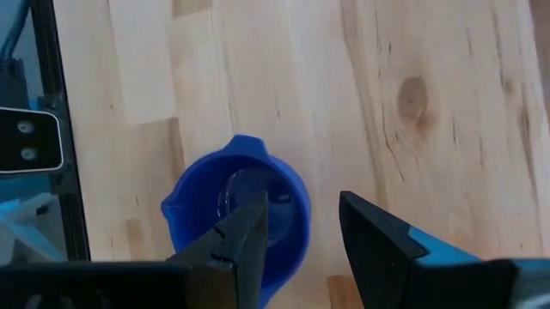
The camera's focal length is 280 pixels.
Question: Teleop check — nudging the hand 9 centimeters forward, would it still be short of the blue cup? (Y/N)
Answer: N

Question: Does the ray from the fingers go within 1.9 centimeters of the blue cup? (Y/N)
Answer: N

